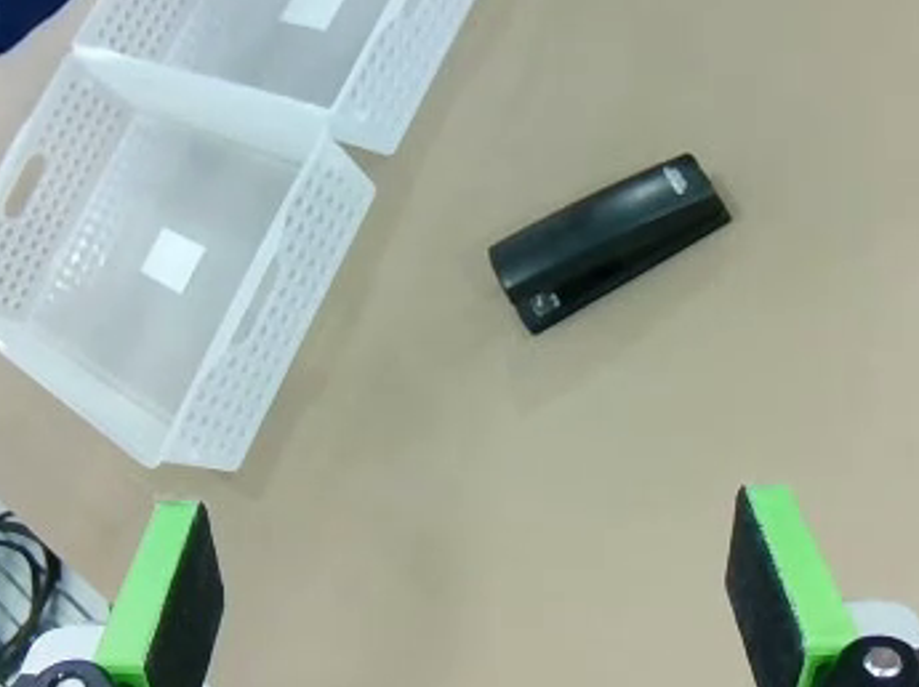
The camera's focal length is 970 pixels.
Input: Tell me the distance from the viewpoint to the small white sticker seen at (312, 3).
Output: 679 mm
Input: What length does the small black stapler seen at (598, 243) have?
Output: 111 mm
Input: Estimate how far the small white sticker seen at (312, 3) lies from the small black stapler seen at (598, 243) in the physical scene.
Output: 330 mm
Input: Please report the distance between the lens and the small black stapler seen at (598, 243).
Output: 456 mm
